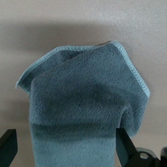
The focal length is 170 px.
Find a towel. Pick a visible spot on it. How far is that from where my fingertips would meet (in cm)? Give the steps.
Where the fingertips would meet: at (66, 130), depth ≈ 16.4 cm
Towel: at (83, 107), depth ≈ 17.0 cm
Ahead = object depth - fingertip depth = 17.0 - 16.4 = 0.6 cm
Right of the fingertips ≈ 1.6 cm
Down from the fingertips ≈ -2.0 cm
Total distance = √(ahead² + right² + down²) = √(0.6² + 1.6² + (-2.0)²) = 2.6 cm
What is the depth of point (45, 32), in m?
0.187
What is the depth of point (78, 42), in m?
0.187
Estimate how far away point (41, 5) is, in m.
0.182
